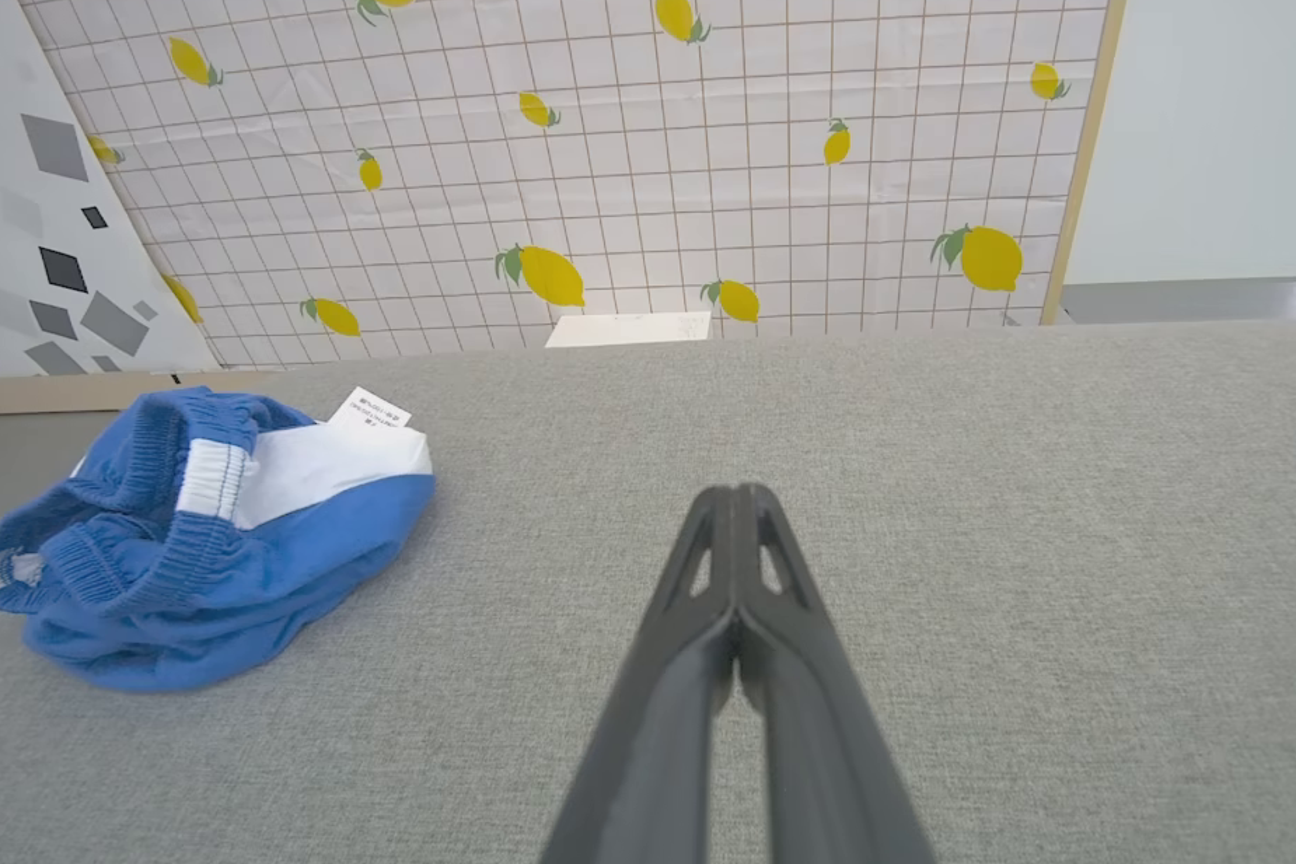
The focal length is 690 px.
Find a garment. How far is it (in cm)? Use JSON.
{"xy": [234, 509], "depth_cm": 24.4}
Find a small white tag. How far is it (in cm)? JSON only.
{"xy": [364, 410], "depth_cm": 30.9}
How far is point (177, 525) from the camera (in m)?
0.225
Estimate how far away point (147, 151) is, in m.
0.880
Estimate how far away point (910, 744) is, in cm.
21.5
